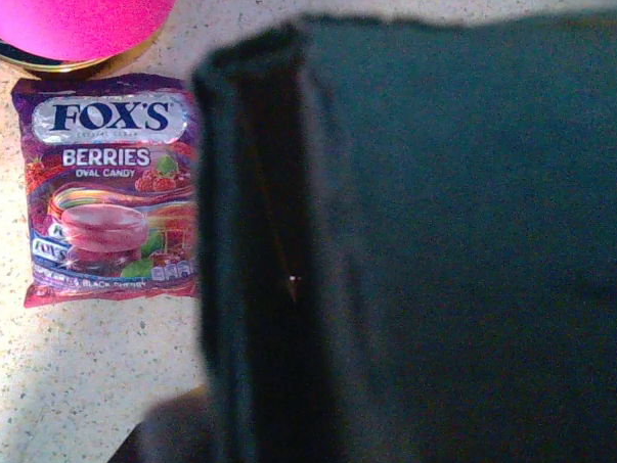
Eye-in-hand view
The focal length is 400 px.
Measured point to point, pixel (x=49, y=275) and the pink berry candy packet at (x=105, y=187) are 6.7 centimeters apart.
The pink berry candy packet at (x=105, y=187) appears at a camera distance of 25.1 centimeters.
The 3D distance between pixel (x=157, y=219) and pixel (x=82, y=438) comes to 17.2 centimeters.
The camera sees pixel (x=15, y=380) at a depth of 27.9 centimeters.
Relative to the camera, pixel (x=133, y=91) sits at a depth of 26.4 centimeters.
